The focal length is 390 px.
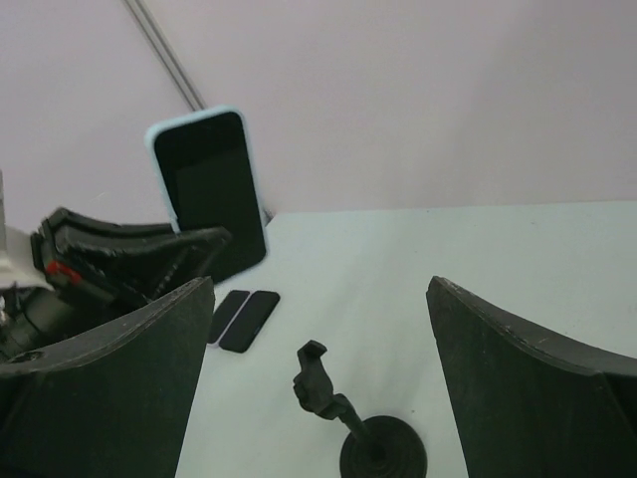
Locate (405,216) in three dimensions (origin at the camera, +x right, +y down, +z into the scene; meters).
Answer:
(0.184, -0.056, 0.867)

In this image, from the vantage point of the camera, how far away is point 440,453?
47.2 centimetres

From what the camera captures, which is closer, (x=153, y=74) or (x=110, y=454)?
(x=110, y=454)

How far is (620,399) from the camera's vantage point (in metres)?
0.053

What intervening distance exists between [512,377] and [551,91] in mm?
662

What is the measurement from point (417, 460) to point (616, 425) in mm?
480

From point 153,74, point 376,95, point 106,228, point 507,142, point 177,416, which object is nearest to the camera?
point 177,416

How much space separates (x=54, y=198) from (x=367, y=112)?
0.638 m

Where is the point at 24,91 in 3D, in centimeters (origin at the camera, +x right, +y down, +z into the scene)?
(-55.0, -27.7, 70.9)

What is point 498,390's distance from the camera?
0.298 ft

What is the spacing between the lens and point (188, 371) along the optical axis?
0.123 meters

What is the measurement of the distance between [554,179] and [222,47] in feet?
2.361

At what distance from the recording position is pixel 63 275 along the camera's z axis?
9.74 inches

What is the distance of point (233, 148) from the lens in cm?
30.3

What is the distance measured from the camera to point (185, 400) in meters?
0.121

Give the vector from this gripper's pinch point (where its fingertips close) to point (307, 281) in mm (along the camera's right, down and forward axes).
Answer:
(-33, 68, 691)

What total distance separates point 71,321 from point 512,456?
273mm

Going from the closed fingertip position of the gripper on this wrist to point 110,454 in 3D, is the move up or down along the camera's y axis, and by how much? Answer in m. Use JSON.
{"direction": "down", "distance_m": 0.027}

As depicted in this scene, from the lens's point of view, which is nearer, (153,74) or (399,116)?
(399,116)

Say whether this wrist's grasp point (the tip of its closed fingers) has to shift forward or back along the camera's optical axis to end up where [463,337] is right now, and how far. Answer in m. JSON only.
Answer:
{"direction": "back", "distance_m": 0.036}

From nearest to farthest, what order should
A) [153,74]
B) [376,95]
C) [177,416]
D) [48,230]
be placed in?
[177,416]
[48,230]
[376,95]
[153,74]

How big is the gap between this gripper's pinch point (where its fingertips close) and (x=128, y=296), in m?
0.192

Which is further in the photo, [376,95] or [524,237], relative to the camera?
[376,95]

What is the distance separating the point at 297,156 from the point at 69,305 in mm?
754

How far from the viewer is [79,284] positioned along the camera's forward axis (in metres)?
0.255

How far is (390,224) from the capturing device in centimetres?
86.8

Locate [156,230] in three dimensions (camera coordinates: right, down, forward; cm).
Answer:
(-13.1, -0.9, 30.4)
